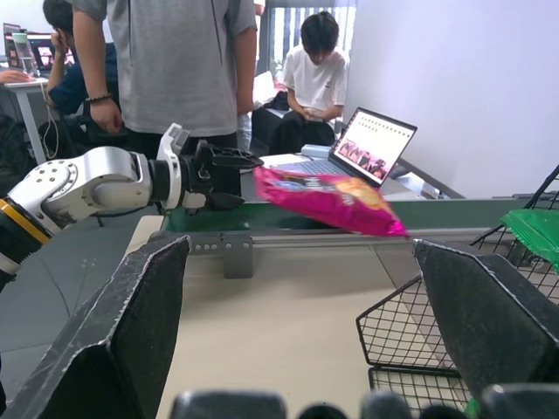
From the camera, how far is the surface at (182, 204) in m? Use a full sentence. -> The range from the camera to the surface at (182, 204) is 0.421 m.
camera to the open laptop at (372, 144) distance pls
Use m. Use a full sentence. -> The open laptop at (372, 144) has a depth from the camera of 1.064 m.
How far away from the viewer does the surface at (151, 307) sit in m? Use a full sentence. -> In camera coordinates, the surface at (151, 307) has a depth of 0.070 m.
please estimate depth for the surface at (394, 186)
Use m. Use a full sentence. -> The surface at (394, 186) appears at a camera distance of 1.081 m.
